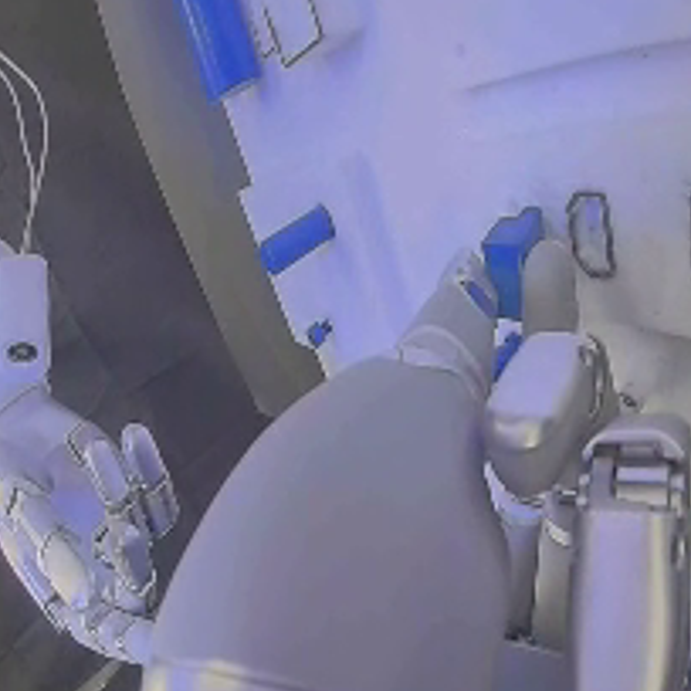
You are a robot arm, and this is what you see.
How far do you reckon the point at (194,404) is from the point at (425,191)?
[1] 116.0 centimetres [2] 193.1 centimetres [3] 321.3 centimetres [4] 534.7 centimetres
1
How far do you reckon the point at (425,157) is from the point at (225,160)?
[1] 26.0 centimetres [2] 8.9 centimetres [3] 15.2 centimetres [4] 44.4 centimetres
1
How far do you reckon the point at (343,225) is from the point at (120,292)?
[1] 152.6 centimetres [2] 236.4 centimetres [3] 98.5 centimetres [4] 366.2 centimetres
3
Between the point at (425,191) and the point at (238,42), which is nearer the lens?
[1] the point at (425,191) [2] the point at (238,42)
1
